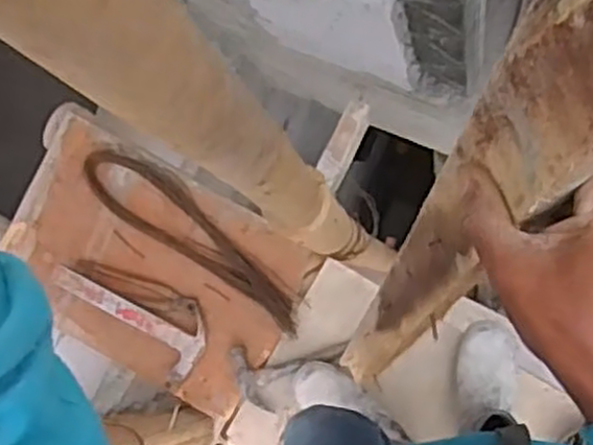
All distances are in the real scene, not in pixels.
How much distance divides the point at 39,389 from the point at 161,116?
0.751ft

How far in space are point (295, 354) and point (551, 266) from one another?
0.97 meters

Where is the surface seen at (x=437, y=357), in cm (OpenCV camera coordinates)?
(23.4, 22.4, 126.8)

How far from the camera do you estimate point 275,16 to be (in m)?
1.93

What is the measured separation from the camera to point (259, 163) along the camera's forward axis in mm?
655

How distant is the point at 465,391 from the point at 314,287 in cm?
29.9

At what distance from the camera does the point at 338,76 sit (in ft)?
7.62

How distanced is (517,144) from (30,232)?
3.837 ft

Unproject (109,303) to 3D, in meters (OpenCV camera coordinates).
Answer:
(-0.311, 0.139, 1.337)

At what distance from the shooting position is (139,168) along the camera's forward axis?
135.9cm

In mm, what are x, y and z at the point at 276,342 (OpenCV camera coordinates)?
(-33, 200, 1297)

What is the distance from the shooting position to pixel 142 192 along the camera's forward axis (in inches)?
53.47

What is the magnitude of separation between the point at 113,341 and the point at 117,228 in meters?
0.19

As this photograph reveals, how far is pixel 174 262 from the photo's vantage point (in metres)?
1.35

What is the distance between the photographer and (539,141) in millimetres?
313

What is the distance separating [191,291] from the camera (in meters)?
1.34

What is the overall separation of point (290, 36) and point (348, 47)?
0.646ft

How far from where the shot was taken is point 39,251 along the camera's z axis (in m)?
1.37
